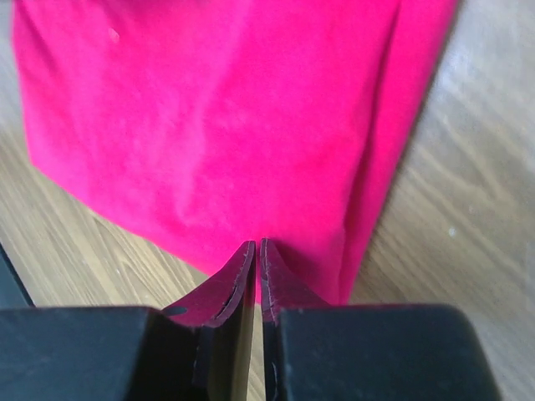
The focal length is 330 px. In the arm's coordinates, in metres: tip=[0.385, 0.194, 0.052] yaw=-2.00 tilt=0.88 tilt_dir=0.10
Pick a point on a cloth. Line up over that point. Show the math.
Cloth: pixel (214, 124)
Where the gripper would land: (259, 245)
Gap right in the image ~ -0.029 m
Gap up in the image ~ 0.056 m
Image right, in the arm's axes = (cos(yaw), sin(yaw)) = (cos(-2.00), sin(-2.00)) = (-0.416, -0.909)
Image up, in the arm's axes = (-sin(yaw), cos(yaw)) = (0.909, -0.416)
Move = gap right * image right + gap up * image up = -0.029 * (-0.416, -0.909) + 0.056 * (0.909, -0.416) = (0.063, 0.003) m
Goal = tip + move = (0.385, 0.194) + (0.063, 0.003) = (0.448, 0.197) m
Length of the move = sqrt(0.063**2 + 0.003**2) = 0.063 m
Lined up already (within 0.02 m)? 0.063 >= 0.02, so no
